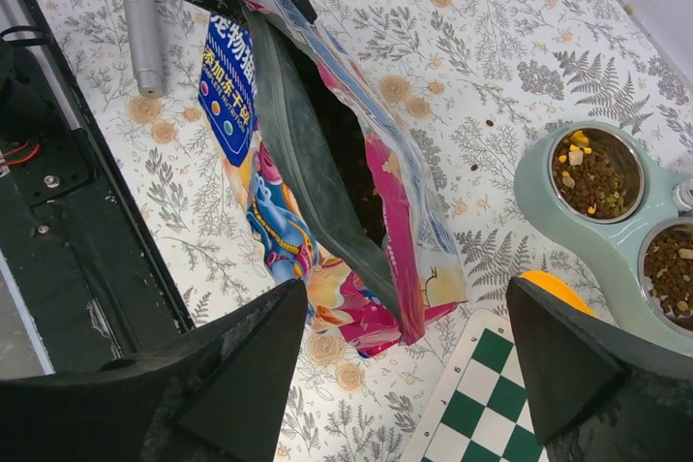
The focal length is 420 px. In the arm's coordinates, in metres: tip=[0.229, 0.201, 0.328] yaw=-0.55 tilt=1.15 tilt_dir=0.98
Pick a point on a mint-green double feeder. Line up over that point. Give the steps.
Mint-green double feeder: pixel (611, 241)
Spot straight below the gripper: (384, 331)
Gap right in the image ~ 0.246 m
Gap up in the image ~ 0.092 m
Image right, in the arm's axes = (cos(yaw), sin(yaw)) = (cos(-0.55), sin(-0.55)) = (0.853, -0.523)
Image up, in the arm's axes = (-sin(yaw), cos(yaw)) = (0.523, 0.853)
Move = gap right * image right + gap up * image up = 0.246 * (0.853, -0.523) + 0.092 * (0.523, 0.853) = (0.258, -0.050) m
New position = tip + move = (0.229, 0.201) + (0.258, -0.050) = (0.487, 0.151) m
Distance to move = sqrt(0.258**2 + (-0.050)**2) = 0.263 m
Already lined up (within 0.02 m)? 0.263 >= 0.02, so no
